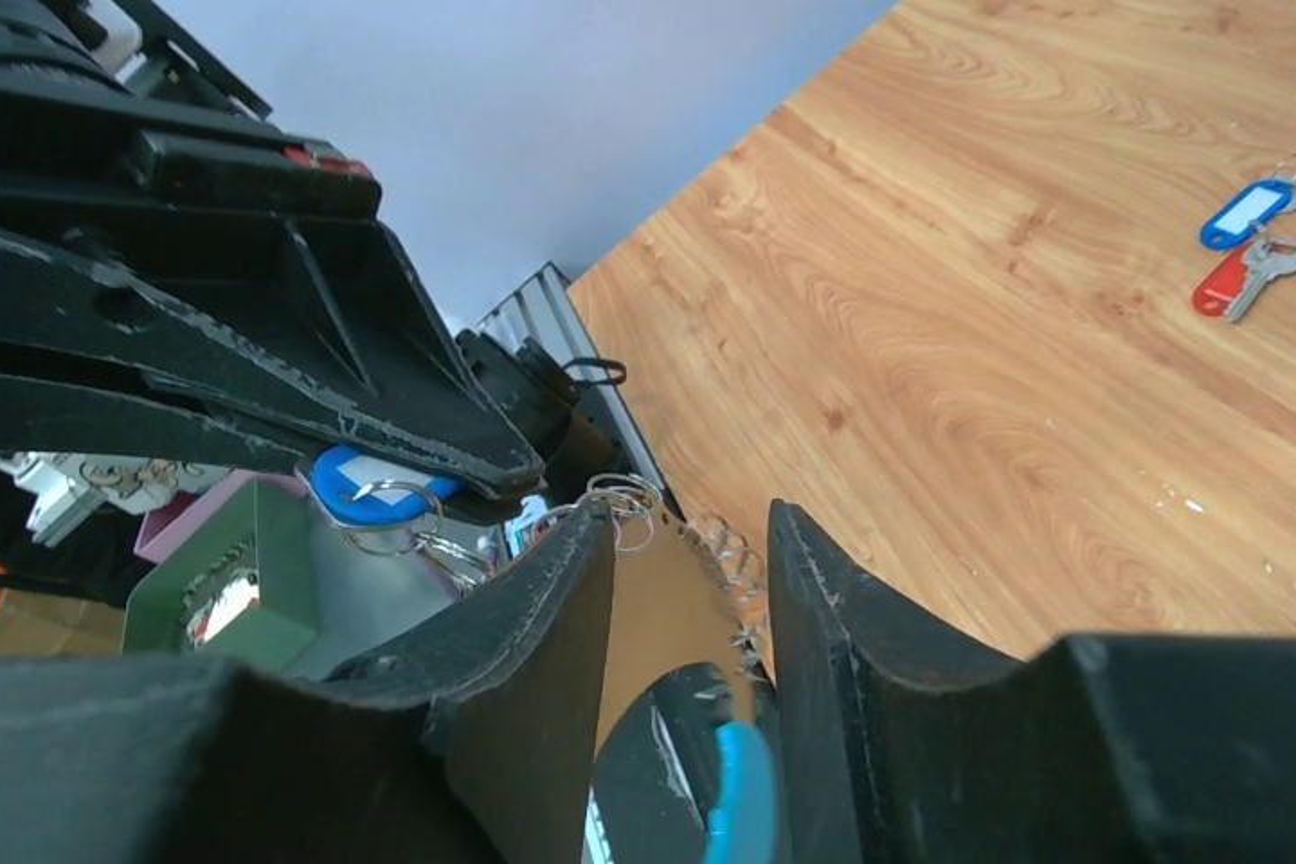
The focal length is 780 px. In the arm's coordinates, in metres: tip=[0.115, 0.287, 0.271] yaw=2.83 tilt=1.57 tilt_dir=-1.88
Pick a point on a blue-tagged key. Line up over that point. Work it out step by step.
Blue-tagged key: pixel (346, 468)
Going straight down, the gripper lands at: (1005, 811)
Offset right in the picture: about -0.049 m
Offset up in the picture: about 0.007 m
Picture right, in the arm's axes = (cos(yaw), sin(yaw)) = (cos(2.83), sin(2.83)) = (-0.952, 0.307)
Picture up, in the arm's axes = (-sin(yaw), cos(yaw)) = (-0.307, -0.952)
Move = offset right * picture right + offset up * picture up = -0.049 * (-0.952, 0.307) + 0.007 * (-0.307, -0.952) = (0.044, -0.022) m
Target = tip + move = (0.115, 0.287) + (0.044, -0.022) = (0.159, 0.265) m
Length of the move = sqrt(0.044^2 + (-0.022)^2) = 0.049 m
Lined up already (within 0.02 m)? 0.049 >= 0.02, so no
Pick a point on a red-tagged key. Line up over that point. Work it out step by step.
Red-tagged key: pixel (1221, 287)
Going straight down, the gripper lands at: (1005, 811)
Offset right in the picture: about 0.166 m
Offset up in the picture: about 0.221 m
Picture right, in the arm's axes = (cos(yaw), sin(yaw)) = (cos(2.83), sin(2.83)) = (-0.952, 0.307)
Picture up, in the arm's axes = (-sin(yaw), cos(yaw)) = (-0.307, -0.952)
Move = offset right * picture right + offset up * picture up = 0.166 * (-0.952, 0.307) + 0.221 * (-0.307, -0.952) = (-0.226, -0.159) m
Target = tip + move = (0.115, 0.287) + (-0.226, -0.159) = (-0.111, 0.128) m
Length of the move = sqrt((-0.226)^2 + (-0.159)^2) = 0.276 m
Lined up already (within 0.02 m)? 0.276 >= 0.02, so no
